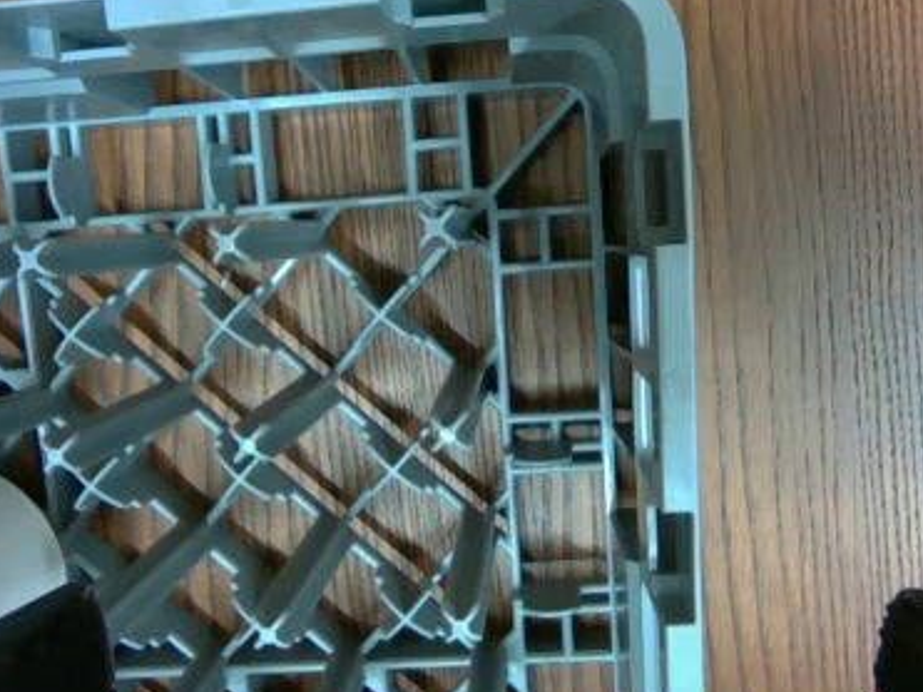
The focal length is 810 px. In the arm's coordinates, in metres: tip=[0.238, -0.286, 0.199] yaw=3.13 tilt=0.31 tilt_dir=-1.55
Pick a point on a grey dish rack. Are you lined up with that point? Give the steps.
Grey dish rack: pixel (31, 73)
Where the gripper would land: (499, 366)
Gap right in the image ~ -0.134 m
Gap up in the image ~ 0.092 m
Image right, in the arm's axes = (cos(yaw), sin(yaw)) = (cos(3.13), sin(3.13)) = (-1.000, 0.012)
Image up, in the arm's axes = (-sin(yaw), cos(yaw)) = (-0.012, -1.000)
Move = gap right * image right + gap up * image up = -0.134 * (-1.000, 0.012) + 0.092 * (-0.012, -1.000) = (0.133, -0.094) m
New position = tip + move = (0.238, -0.286) + (0.133, -0.094) = (0.371, -0.380) m
Length of the move = sqrt(0.133**2 + (-0.094)**2) = 0.163 m
Lined up (within 0.02 m)? 0.163 >= 0.02, so no
